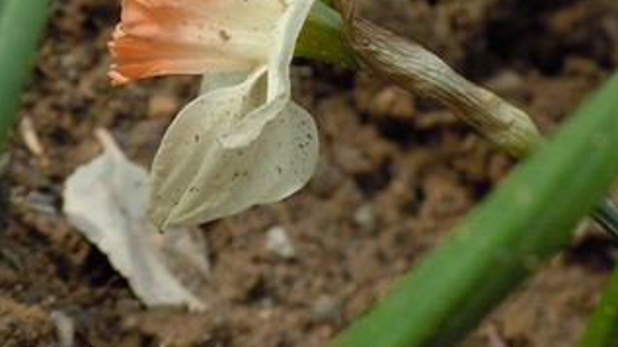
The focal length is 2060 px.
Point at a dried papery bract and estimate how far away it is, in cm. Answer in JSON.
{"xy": [433, 78], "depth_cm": 31.4}
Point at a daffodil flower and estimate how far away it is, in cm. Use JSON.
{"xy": [246, 8], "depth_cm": 31.4}
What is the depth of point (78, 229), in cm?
43.9
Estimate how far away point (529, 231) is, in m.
0.24
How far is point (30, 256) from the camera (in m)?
0.43
